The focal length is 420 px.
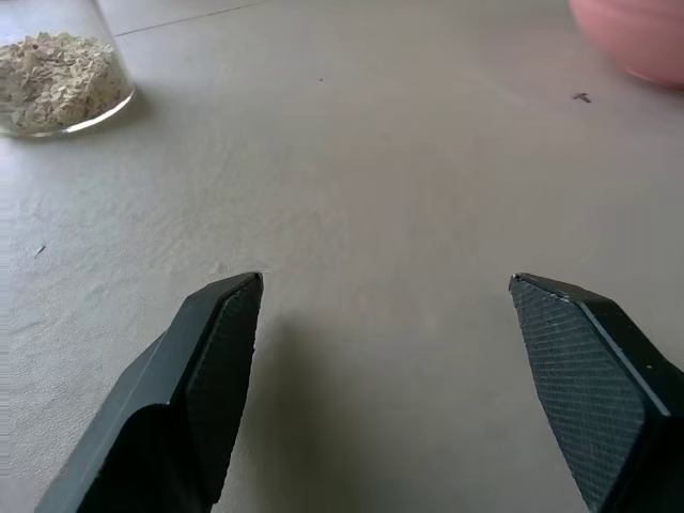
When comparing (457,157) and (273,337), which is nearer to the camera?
(273,337)

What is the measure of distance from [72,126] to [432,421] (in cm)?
17.9

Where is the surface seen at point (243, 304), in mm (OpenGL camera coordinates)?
(-20, -9, -86)

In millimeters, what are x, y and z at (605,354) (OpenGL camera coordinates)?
(42, -15, -67)

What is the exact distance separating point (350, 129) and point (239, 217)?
60 millimetres

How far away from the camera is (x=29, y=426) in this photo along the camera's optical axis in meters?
0.096

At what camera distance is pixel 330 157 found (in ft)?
0.516

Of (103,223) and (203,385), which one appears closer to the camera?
(203,385)

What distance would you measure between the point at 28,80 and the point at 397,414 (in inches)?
7.44

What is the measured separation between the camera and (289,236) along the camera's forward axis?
0.437 feet

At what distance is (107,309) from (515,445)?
0.109 meters

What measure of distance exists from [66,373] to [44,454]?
19 mm

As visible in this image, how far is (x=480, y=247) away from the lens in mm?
127

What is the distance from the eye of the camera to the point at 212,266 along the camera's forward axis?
127 mm

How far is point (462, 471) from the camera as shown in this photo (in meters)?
0.087

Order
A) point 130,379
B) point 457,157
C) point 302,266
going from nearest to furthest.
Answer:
point 130,379
point 302,266
point 457,157

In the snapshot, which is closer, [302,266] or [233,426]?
[233,426]

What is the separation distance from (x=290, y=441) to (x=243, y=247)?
6.2 centimetres

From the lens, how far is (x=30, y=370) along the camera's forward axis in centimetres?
10.5

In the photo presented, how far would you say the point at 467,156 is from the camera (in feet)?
0.509

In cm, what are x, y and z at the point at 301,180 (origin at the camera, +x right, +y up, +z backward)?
(-1.5, 2.8, -15.0)

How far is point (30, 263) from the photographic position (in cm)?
12.8

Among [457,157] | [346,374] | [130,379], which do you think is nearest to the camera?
[130,379]
